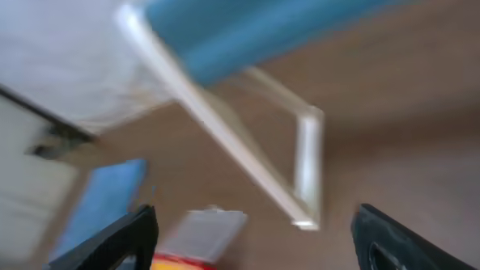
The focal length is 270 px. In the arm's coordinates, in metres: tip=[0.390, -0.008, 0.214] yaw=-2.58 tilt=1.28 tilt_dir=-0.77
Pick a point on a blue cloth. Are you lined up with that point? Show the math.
Blue cloth: at (229, 22)
Spot straight below the gripper: below the image
Error right in the image ≈ -0.011 m
Error up in the image ≈ 0.122 m
Image right, in the arm's axes = (cos(yaw), sin(yaw)) = (cos(-2.58), sin(-2.58)) = (-0.846, -0.533)
Image up, in the arm's axes = (-sin(yaw), cos(yaw)) = (0.533, -0.846)
Move = error right × image right + error up × image up = -0.011 × (-0.846, -0.533) + 0.122 × (0.533, -0.846) = (0.074, -0.097) m
Goal = tip + move = (0.390, -0.008) + (0.074, -0.097) = (0.464, -0.105) m
Distance to move = √(0.074² + (-0.097)²) = 0.122 m
Lined up (within 0.02 m)? 0.122 ≥ 0.02, so no
